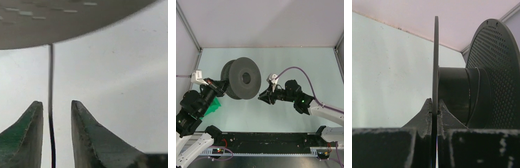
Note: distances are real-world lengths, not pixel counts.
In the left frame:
The vector from pixel (148, 145) to pixel (100, 69) has a length of 123 millimetres.
Pixel (100, 69) sits 385 millimetres from the camera.
From the camera's viewpoint, the closer of pixel (148, 145) and pixel (87, 55) is pixel (148, 145).
Measured from the camera, pixel (124, 92) is 364 millimetres away.
The actual distance between pixel (149, 18) and pixel (37, 99) is close to 208 millimetres.
The depth of pixel (2, 93) is 393 millimetres.
